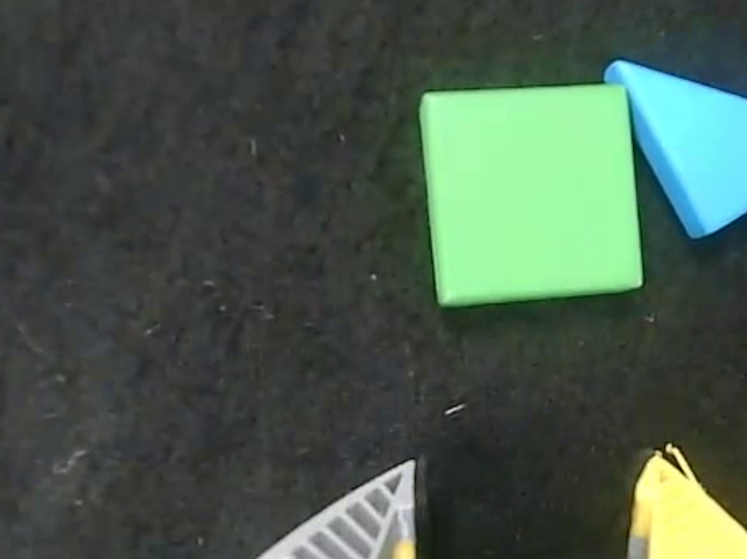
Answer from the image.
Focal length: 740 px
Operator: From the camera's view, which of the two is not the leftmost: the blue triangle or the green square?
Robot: the blue triangle
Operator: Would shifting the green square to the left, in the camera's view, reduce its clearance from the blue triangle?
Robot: no
